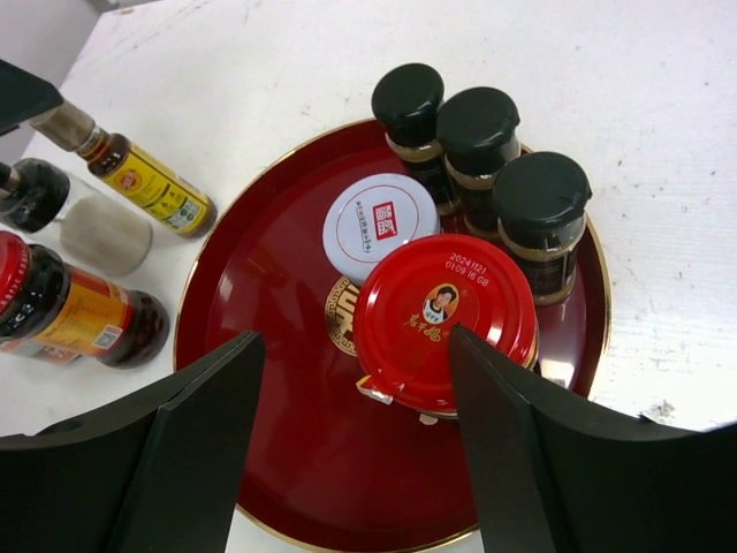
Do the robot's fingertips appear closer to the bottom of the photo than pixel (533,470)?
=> No.
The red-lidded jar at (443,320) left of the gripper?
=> no
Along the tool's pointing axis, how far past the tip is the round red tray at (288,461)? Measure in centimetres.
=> About 2.1 centimetres along the axis.
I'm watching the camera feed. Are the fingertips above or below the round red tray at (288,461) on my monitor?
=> The fingertips appear above the round red tray at (288,461) in the frame.
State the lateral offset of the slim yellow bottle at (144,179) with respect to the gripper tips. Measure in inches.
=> About 6.6 inches to the left.
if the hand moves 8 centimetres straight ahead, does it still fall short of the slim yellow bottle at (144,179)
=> yes
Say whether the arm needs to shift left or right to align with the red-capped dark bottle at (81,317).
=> That's left.
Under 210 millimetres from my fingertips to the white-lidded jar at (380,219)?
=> yes
